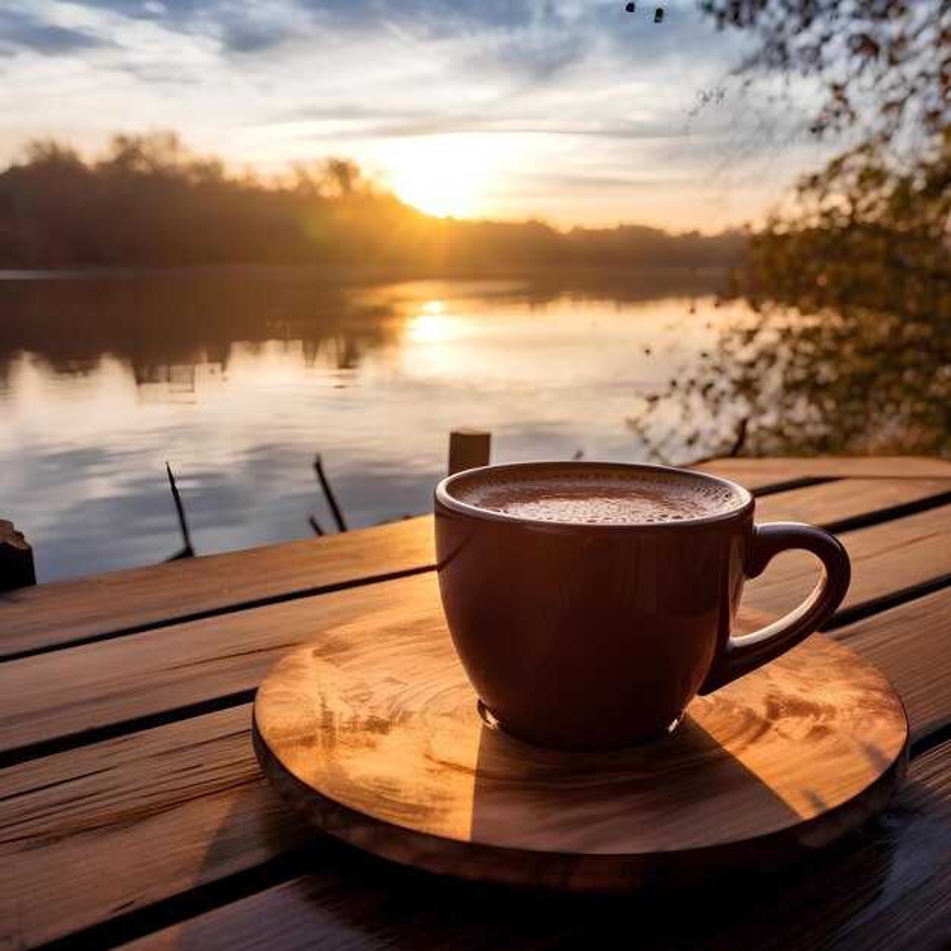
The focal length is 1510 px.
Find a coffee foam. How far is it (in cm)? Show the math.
Position in the image: (597, 494)
Opposite edges: (451, 491), (743, 500)
Span in pixels = √((743 − 451)² + (500 − 491)²) = 292 px
True span ≈ 9.2 cm
Distance = focal length × true span / span in pixels = 1510 × 9.2 / 292 = 47.6 cm
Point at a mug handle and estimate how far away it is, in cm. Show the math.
Position in the image: (796, 619)
Opposite edges: (705, 693), (827, 532)
Span in pixels = √((827 − 705)² + (693 − 532)²) = 202 px
True span ≈ 5.9 cm
Distance = focal length × true span / span in pixels = 1510 × 5.9 / 202 = 44.1 cm
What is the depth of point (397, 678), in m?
0.469
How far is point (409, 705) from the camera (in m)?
0.447
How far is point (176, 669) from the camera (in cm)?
51.8
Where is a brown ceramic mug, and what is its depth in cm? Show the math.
Position in the image: (608, 593)
Opposite edges: (444, 596), (845, 590)
Span in pixels = √((845 − 444)² + (596 − 590)²) = 401 px
True span ≈ 11.2 cm
Distance = focal length × true span / span in pixels = 1510 × 11.2 / 401 = 42.2 cm
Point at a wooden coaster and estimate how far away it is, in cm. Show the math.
Position in the image: (573, 808)
Opposite edges: (259, 749), (897, 781)
Span in pixels = √((897 − 259)² + (781 − 749)²) = 639 px
True span ≈ 17.2 cm
Distance = focal length × true span / span in pixels = 1510 × 17.2 / 639 = 40.6 cm
